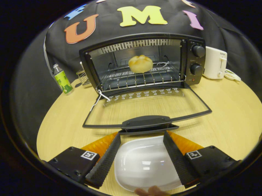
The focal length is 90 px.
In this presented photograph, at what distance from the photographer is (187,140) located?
0.089 metres

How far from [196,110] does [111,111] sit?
216 mm

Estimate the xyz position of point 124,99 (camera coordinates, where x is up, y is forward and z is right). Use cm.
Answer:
(-0.5, 26.3, -1.9)

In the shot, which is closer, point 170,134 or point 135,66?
point 170,134

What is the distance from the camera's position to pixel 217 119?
5.02 inches

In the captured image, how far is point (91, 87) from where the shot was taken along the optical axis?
0.392m

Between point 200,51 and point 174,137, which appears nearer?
point 174,137

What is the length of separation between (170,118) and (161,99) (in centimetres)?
11.3

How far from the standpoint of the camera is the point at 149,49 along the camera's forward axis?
1.097 feet

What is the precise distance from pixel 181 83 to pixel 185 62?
75 mm

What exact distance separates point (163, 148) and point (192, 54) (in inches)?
9.56

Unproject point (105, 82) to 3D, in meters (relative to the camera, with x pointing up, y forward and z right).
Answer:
(0.057, 0.272, -0.081)

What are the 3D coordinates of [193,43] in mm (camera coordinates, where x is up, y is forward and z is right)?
(153, 130, 137)

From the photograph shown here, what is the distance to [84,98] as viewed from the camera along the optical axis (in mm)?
327

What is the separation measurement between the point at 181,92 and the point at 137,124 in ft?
0.621

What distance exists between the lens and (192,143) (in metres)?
0.078

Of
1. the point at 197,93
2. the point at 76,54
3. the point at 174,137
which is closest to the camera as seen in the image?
the point at 174,137

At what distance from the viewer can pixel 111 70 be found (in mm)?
338

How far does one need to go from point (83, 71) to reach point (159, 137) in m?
0.388

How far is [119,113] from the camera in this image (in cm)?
21.7

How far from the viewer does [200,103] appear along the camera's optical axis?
182 millimetres

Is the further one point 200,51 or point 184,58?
point 184,58

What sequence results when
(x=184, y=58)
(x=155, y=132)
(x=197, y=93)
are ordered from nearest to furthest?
(x=155, y=132)
(x=184, y=58)
(x=197, y=93)
